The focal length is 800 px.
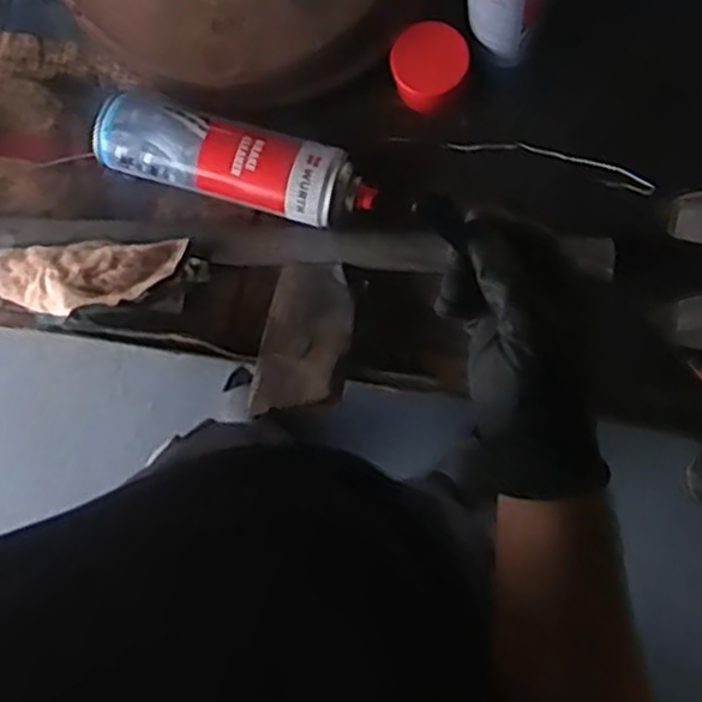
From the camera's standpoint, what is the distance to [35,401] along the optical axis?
159.7cm

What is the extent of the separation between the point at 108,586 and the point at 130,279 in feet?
0.707

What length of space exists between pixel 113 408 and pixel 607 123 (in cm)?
112.4

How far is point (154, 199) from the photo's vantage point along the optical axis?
69.6 centimetres

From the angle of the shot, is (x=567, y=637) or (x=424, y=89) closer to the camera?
(x=567, y=637)

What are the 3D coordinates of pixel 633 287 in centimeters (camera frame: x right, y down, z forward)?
(23.6, -5.2, 64.6)

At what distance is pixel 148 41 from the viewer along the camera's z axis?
617mm

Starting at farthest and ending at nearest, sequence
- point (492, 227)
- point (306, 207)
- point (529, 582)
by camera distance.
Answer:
point (306, 207)
point (529, 582)
point (492, 227)

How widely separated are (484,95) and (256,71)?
0.808 feet

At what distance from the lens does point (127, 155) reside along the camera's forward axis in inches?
25.15

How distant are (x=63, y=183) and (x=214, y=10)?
0.213m

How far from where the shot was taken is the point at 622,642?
0.446 meters

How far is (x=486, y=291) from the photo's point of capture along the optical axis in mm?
430

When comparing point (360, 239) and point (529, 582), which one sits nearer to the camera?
point (529, 582)

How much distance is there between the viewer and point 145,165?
0.638 meters

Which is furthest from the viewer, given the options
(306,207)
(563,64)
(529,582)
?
(563,64)

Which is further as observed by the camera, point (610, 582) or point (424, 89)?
point (424, 89)

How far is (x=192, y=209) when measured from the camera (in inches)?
27.37

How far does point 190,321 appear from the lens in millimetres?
682

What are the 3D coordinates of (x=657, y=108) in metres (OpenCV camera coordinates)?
(0.277, -0.218, 0.673)

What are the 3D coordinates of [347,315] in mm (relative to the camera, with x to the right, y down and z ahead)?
(-1, -30, 631)

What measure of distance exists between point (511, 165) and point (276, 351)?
26.0cm

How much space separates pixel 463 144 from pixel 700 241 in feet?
0.685
